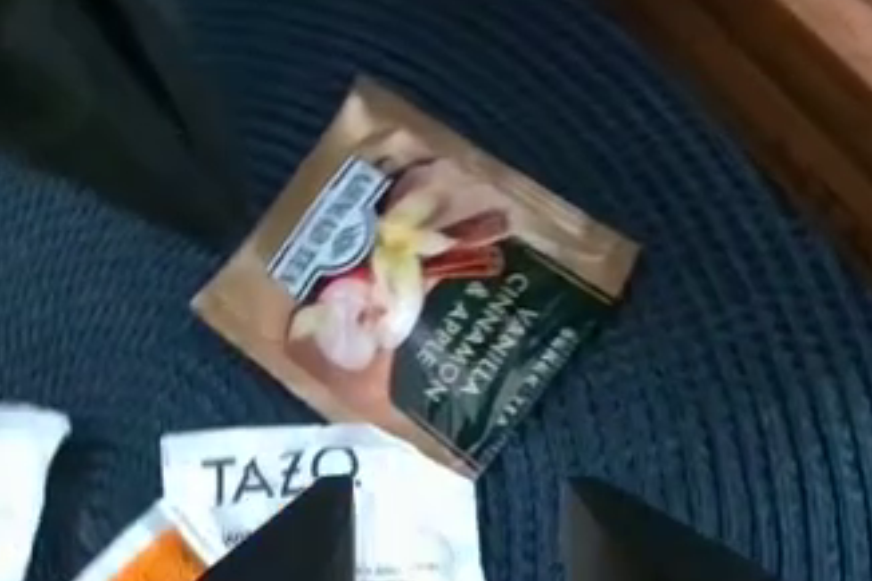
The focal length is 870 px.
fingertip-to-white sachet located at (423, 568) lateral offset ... 4 mm to the left
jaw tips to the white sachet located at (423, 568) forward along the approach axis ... 51 mm
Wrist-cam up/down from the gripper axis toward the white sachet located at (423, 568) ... down
